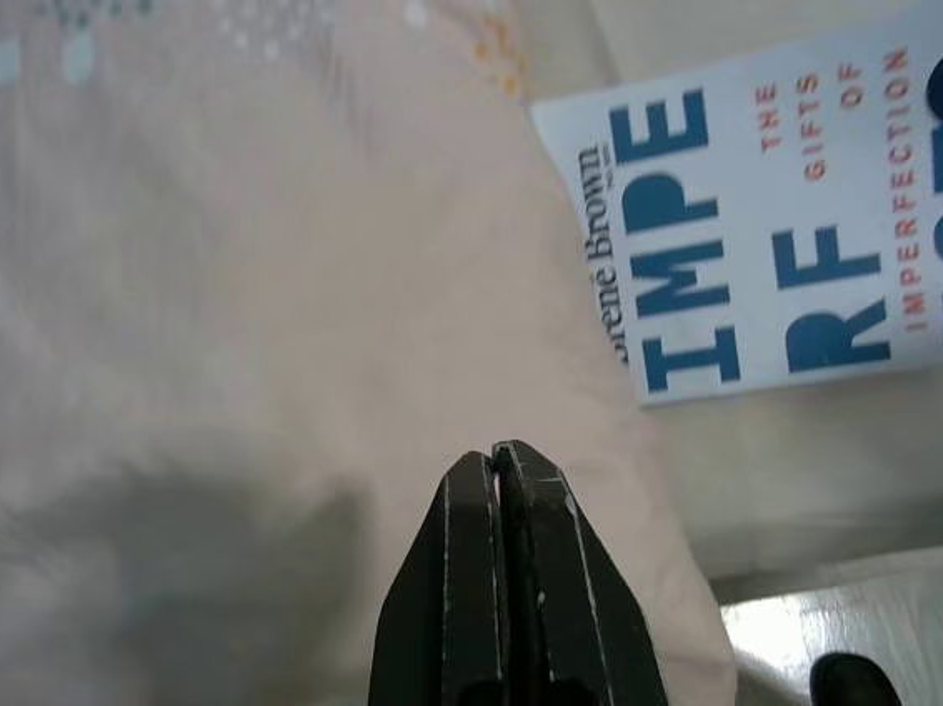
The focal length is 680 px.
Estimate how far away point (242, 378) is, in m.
0.223
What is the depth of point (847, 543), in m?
0.318
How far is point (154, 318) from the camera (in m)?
0.232
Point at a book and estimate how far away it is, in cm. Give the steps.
Pixel: (775, 233)
Opposite edges: (753, 56), (838, 377)
Size in pixels = √((838 − 753)² + (377 − 56)²) = 332 px
Physical size ≈ 14.7 cm
Distance from the camera = focal length × physical size ÷ size in pixels = 680 × 14.7 ÷ 332 = 30.1 cm
